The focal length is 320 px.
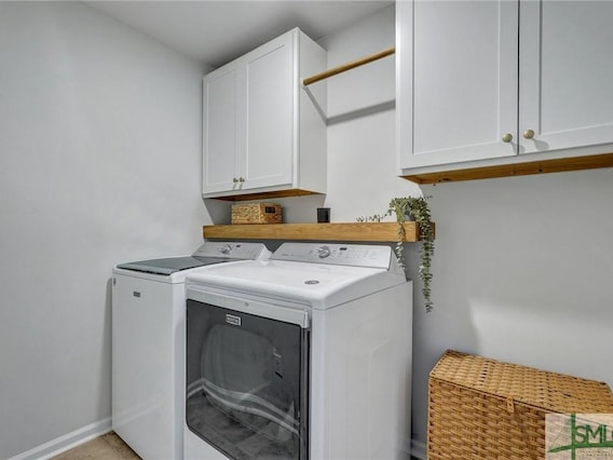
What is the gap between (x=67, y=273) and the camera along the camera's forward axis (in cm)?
179

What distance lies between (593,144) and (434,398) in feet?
3.62

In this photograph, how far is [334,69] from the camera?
1.80m

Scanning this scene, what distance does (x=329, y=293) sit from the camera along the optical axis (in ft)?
3.63

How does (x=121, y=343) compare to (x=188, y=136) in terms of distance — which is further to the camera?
(x=188, y=136)

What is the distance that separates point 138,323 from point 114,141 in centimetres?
110

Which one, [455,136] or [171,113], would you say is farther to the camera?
[171,113]

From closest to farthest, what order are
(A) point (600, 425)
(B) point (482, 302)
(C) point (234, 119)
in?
(A) point (600, 425)
(B) point (482, 302)
(C) point (234, 119)

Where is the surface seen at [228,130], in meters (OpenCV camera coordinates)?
(-0.54, -0.69, 2.24)

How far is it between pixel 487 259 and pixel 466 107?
0.72m

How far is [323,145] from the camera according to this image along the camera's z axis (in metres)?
2.06

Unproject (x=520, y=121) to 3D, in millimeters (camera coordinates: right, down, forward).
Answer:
(758, -384, 1127)

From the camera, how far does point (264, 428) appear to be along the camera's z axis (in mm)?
1260

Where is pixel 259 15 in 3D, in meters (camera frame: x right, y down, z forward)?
(-0.27, -1.26, 1.90)

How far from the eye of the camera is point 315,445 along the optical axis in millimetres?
1098

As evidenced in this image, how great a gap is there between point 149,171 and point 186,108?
560 millimetres

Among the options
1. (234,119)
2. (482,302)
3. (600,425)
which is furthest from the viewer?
(234,119)

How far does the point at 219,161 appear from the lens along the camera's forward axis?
2314 millimetres

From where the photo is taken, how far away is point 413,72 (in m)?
1.37

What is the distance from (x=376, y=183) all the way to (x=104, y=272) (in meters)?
1.70

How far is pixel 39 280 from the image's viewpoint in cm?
170

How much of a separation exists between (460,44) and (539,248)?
3.02 feet

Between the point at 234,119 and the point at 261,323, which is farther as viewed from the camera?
the point at 234,119
